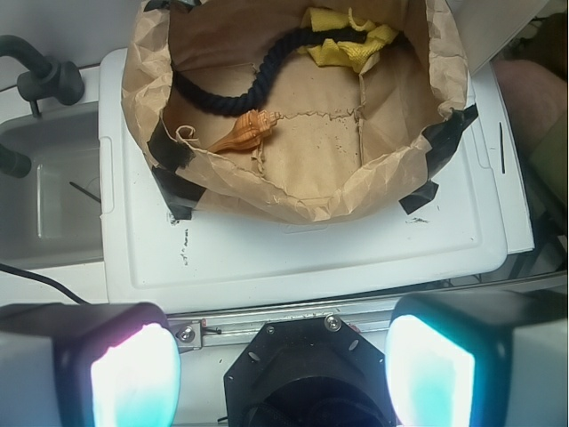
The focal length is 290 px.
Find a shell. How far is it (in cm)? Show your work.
Location: (255, 124)
Opposite edges: (235, 123), (257, 145)
Apparent size = √((257 − 235)² + (145 − 123)²) = 31 px
Real size ≈ 3.0 cm
Distance from the camera = focal length × real size ÷ apparent size = 290 × 3.0 ÷ 31 = 28.1 cm
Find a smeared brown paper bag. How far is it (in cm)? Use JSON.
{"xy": [342, 156], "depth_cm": 30.3}
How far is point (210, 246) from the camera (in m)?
0.294
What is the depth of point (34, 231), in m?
0.299
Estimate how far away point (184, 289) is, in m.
0.289
